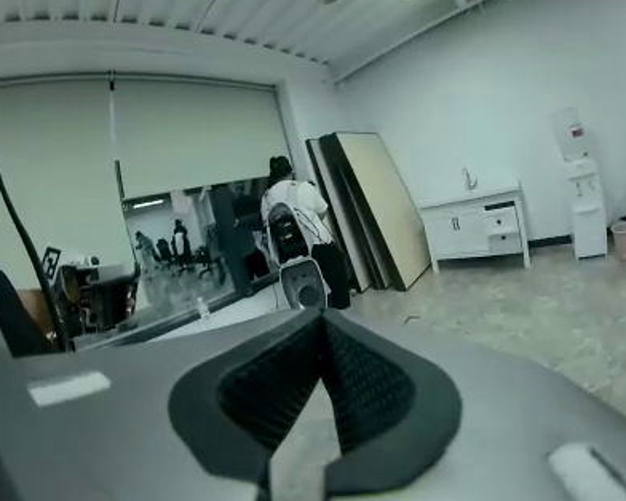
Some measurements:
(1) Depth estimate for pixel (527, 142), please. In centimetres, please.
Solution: I'd estimate 177.0 centimetres.
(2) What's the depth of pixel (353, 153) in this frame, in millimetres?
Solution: That's 2436 millimetres.
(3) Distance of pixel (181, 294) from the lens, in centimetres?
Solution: Close to 201.8 centimetres.
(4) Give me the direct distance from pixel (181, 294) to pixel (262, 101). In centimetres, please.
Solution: The distance is about 220.7 centimetres.
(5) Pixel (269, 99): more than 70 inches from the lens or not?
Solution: Yes.
